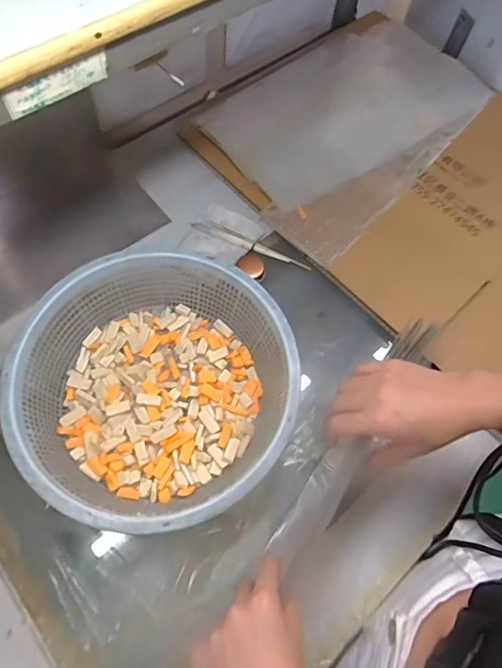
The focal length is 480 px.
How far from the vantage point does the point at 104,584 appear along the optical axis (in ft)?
1.47

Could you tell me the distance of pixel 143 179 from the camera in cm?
60.9

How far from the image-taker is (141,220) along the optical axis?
61.3cm

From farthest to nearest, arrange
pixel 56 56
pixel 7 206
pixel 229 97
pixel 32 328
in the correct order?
pixel 229 97
pixel 7 206
pixel 32 328
pixel 56 56

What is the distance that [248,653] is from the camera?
31.2 centimetres

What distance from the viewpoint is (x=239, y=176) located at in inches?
24.29

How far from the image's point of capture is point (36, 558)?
449mm

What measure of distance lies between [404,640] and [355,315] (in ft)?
1.01

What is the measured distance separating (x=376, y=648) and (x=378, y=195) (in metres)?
0.48

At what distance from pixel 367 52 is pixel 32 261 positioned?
22.13 inches

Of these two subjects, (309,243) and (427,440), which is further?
(309,243)

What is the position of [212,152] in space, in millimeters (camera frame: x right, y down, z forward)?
(-53, -248, 624)

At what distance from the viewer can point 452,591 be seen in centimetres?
37.5

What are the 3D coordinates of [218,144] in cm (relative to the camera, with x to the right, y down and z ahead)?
(-4.4, -25.7, 62.0)

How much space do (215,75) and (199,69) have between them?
0.03 metres

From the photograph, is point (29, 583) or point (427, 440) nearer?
point (427, 440)

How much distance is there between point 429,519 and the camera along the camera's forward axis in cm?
49.2

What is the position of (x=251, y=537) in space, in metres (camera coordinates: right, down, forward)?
(0.000, 0.190, 0.470)

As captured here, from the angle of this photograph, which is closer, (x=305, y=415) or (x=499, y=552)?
(x=499, y=552)

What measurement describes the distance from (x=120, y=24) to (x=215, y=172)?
0.39 m

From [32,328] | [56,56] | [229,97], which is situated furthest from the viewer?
[229,97]

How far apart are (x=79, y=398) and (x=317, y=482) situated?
0.837 ft

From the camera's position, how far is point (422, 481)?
1.664ft
